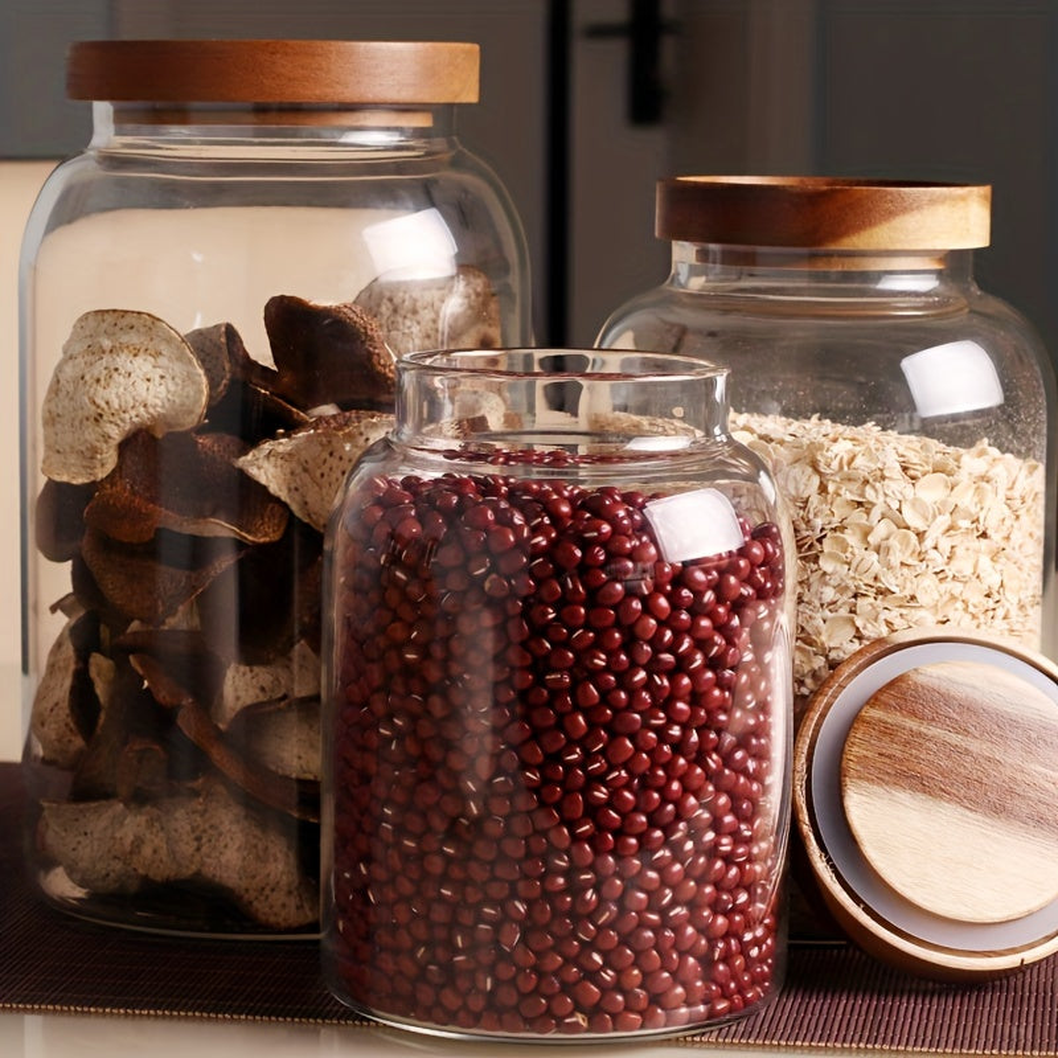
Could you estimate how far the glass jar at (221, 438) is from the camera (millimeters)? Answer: Close to 716 millimetres.
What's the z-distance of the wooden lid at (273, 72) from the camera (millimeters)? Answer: 707 millimetres from the camera.
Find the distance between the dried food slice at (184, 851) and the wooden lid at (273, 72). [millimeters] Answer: Just about 208 millimetres.
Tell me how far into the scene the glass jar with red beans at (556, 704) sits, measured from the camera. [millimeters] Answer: About 653 millimetres.
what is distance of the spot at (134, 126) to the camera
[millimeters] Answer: The depth is 737 millimetres.
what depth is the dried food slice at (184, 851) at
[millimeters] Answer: Around 728 millimetres.
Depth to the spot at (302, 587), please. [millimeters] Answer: Roughly 727 millimetres from the viewpoint.
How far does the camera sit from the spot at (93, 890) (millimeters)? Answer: About 744 millimetres from the camera.
